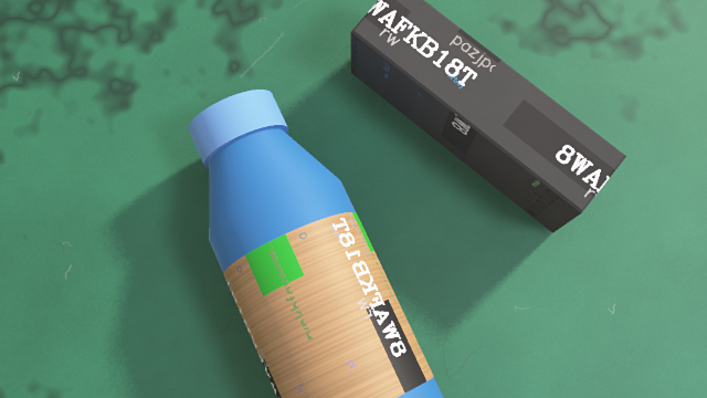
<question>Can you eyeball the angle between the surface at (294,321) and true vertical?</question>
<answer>70 degrees</answer>
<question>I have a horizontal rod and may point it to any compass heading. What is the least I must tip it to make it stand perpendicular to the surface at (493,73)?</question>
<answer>90 degrees</answer>
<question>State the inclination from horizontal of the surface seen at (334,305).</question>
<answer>11 degrees</answer>
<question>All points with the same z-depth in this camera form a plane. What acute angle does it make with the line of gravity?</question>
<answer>79 degrees</answer>
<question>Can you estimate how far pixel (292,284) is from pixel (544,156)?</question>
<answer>0.086 meters</answer>
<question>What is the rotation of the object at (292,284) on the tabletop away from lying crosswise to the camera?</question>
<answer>65 degrees</answer>
